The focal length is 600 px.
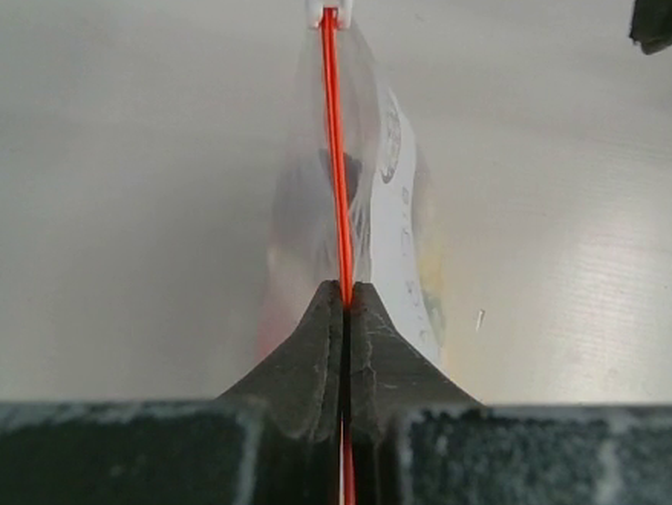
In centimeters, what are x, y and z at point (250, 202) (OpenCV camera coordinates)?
(-5.7, -3.4, 40.4)

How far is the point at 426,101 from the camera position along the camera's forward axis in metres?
0.42

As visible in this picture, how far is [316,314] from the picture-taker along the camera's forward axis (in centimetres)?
11.9

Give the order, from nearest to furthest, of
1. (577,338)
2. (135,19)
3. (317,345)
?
(317,345), (577,338), (135,19)

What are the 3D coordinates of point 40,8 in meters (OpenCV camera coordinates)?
(-0.214, -0.177, 0.427)

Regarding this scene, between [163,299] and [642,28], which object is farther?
[163,299]

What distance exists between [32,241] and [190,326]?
0.12m

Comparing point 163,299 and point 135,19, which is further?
point 135,19

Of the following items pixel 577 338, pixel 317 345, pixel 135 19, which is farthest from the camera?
pixel 135 19

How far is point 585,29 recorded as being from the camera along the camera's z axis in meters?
0.43

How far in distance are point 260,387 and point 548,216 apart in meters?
0.36

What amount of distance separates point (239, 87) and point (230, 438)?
16.08 inches

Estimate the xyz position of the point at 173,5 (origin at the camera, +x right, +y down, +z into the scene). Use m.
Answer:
(-0.118, -0.180, 0.428)

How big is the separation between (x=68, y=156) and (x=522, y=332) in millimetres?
328

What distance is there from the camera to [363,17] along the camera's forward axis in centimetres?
42.9

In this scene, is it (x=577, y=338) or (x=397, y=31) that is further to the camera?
(x=397, y=31)

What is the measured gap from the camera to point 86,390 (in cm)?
38.2

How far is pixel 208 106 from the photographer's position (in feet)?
1.36

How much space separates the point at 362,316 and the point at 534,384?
304 mm

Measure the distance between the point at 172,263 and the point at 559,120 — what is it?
0.942 ft

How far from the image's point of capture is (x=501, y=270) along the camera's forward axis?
398 mm

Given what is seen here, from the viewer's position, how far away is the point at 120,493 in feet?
0.11

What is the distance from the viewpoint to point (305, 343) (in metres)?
0.10
